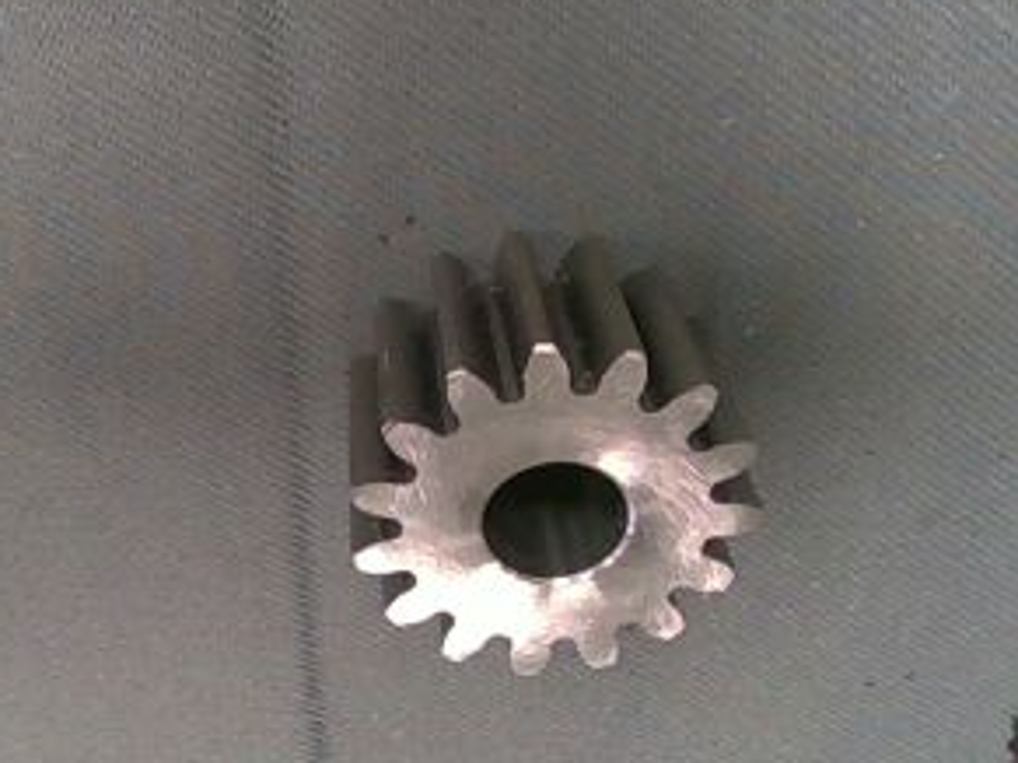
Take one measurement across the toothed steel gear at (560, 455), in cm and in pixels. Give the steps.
Physical span ~ 3.9 cm
Edge pixels: (351, 455), (753, 455)
Span in the image = 753 - 351 = 402 px
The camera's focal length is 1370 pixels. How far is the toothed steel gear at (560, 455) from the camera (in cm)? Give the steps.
Depth = focal length * physical span / span in the image = 1370 * 3.9 / 402 = 13.3 cm
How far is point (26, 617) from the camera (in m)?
0.176
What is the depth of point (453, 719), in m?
0.184
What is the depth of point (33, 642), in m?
0.178
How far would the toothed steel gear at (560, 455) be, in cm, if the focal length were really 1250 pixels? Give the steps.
Depth = focal length * physical span / span in the image = 1250 * 3.9 / 402 = 12.1 cm
